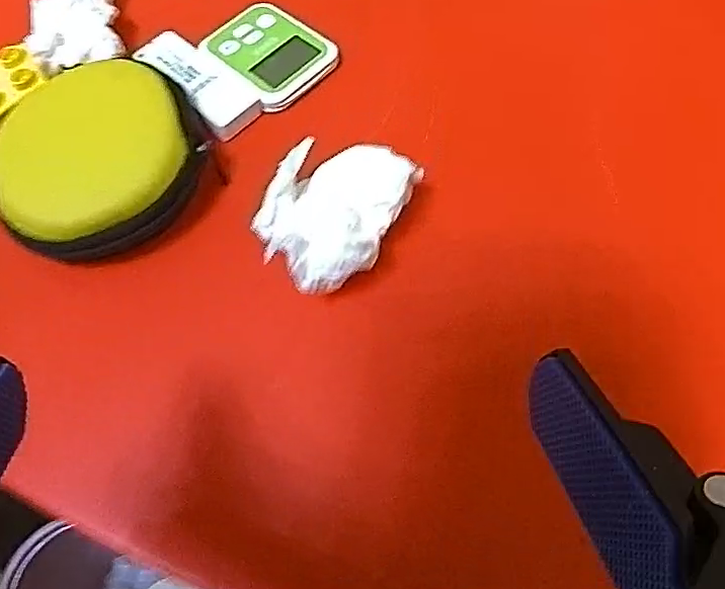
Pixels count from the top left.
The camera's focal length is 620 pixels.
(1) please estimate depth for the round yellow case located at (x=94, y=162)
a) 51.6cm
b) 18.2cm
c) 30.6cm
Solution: b
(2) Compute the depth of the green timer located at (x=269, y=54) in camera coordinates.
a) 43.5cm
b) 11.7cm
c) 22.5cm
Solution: c
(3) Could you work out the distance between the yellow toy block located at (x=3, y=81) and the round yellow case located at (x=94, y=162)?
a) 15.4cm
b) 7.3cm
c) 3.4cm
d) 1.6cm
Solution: b
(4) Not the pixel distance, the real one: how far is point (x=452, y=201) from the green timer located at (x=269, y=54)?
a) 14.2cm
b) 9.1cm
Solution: b
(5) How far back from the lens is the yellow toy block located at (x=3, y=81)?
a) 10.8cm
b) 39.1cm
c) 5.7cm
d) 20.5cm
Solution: d
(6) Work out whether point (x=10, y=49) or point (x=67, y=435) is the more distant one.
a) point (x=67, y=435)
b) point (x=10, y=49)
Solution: b
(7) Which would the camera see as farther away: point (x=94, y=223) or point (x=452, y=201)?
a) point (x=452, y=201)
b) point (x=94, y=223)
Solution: a
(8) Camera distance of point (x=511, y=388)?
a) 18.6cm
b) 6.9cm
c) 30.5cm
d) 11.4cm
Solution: a
